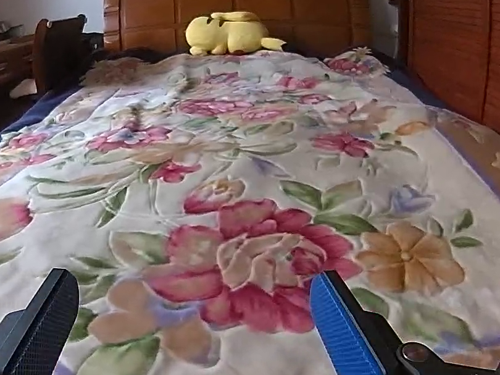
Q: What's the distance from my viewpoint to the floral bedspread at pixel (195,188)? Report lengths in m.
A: 0.67 meters
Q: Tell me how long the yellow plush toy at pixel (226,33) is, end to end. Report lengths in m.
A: 0.36 meters
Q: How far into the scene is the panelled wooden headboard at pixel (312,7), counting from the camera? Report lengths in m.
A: 1.74 meters
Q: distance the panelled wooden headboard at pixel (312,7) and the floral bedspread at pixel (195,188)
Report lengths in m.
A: 1.47 meters
